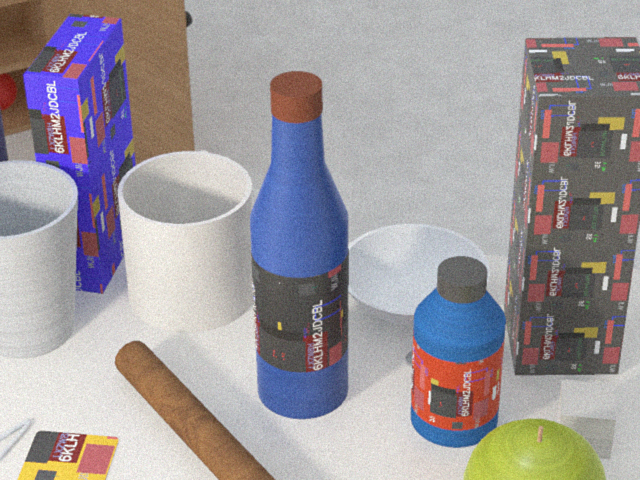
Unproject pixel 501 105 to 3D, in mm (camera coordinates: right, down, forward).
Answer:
(353, -261, 2936)

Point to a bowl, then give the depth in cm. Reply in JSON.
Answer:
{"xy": [402, 267], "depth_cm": 109.1}

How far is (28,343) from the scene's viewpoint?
1.014 metres

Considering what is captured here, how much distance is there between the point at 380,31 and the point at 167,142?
714 mm

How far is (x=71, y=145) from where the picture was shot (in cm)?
100.8

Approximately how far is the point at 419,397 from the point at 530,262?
11.0 centimetres

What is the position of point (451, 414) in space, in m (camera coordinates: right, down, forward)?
(0.081, 0.108, 0.933)

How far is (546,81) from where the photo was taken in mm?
891

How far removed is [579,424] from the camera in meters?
0.927

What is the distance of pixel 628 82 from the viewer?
34.99 inches

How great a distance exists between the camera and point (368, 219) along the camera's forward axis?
263.1cm

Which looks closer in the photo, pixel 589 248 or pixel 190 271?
pixel 589 248

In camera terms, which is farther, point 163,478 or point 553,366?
point 553,366

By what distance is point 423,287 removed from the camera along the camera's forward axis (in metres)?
1.076

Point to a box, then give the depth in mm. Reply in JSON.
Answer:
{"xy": [574, 205], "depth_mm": 923}

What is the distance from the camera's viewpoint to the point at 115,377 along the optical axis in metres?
1.007

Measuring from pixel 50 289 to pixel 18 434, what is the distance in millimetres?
98

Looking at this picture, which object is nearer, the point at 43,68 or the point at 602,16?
the point at 43,68

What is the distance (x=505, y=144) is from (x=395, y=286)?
178.2 centimetres
